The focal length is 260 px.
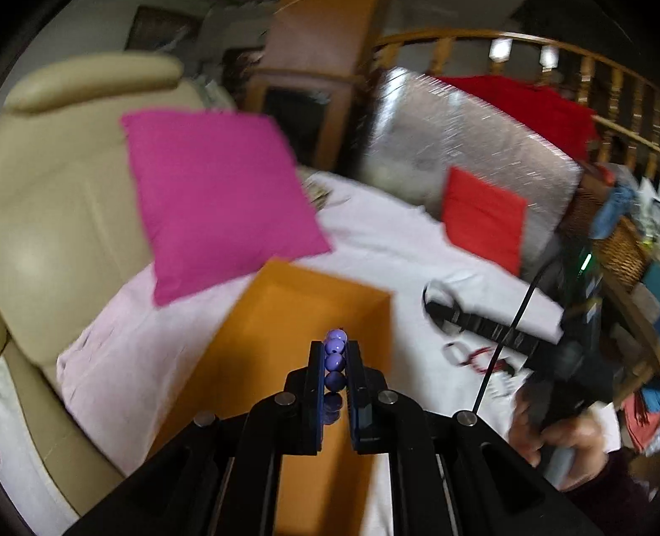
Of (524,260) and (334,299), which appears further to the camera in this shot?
(524,260)

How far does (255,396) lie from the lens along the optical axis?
26.3 centimetres

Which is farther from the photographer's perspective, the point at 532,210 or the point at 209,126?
the point at 532,210

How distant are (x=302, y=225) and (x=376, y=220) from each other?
0.836ft

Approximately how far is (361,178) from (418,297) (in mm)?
783

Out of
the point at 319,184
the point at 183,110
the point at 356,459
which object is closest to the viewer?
the point at 356,459

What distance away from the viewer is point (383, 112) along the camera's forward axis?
3.083 feet

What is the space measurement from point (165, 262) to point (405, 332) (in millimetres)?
401

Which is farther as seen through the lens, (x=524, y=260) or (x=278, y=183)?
(x=524, y=260)

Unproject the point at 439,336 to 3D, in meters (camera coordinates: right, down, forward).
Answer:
(0.198, 0.120, 0.421)

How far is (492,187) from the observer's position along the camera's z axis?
2.977 ft

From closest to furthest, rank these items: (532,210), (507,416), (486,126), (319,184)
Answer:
(507,416)
(319,184)
(486,126)
(532,210)

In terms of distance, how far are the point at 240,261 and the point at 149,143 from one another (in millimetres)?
269

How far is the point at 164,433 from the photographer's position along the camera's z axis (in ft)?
0.545

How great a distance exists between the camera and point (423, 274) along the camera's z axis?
1.965 feet

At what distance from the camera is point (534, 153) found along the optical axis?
78.2 centimetres

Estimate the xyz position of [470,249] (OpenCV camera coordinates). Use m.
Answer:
(0.522, -0.075, 0.854)

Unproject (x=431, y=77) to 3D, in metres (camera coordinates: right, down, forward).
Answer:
(0.423, -0.806, 0.801)

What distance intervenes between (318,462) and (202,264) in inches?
12.43

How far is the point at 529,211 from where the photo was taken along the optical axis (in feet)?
2.981

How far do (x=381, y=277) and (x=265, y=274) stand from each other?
10.16 inches

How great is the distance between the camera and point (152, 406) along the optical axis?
0.221 m

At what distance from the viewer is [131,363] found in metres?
0.252
